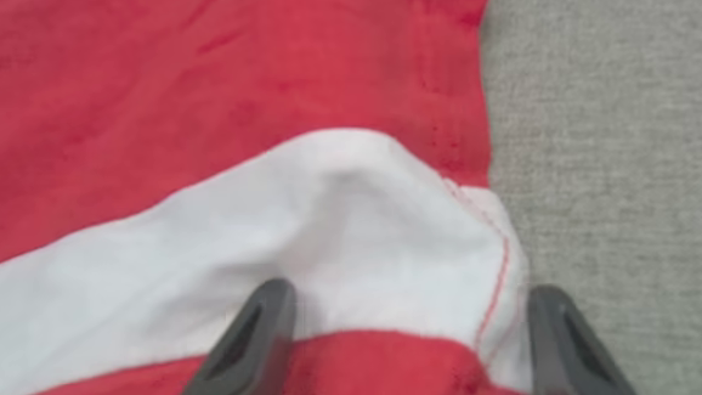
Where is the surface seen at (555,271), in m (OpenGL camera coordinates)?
(0.036, -0.013, -0.102)

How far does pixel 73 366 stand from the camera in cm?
10.8

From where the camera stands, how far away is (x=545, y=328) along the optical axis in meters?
0.087

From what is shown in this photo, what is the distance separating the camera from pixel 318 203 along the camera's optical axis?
0.322ft

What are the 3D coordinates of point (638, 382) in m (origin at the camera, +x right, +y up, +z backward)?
(0.045, -0.029, -0.086)

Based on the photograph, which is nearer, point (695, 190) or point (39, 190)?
point (695, 190)

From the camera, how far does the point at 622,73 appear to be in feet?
0.409

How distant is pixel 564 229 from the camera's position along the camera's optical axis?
106 mm

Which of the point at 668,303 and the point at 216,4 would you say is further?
the point at 216,4

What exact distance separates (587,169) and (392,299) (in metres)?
0.049

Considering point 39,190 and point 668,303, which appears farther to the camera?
point 39,190

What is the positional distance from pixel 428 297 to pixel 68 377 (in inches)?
2.62

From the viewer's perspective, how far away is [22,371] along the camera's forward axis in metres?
0.113

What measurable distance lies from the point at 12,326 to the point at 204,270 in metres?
0.048

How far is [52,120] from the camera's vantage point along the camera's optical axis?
14.3cm

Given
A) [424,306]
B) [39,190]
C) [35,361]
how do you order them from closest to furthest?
1. [424,306]
2. [35,361]
3. [39,190]

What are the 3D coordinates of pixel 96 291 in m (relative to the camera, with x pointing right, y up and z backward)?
(-0.048, -0.018, -0.116)

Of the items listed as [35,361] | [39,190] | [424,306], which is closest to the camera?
[424,306]

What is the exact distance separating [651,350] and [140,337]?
0.283ft

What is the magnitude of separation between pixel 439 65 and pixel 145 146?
0.063 meters

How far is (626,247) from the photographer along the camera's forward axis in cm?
10.0

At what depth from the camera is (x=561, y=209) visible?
109 millimetres

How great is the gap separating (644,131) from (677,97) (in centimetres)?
1.1
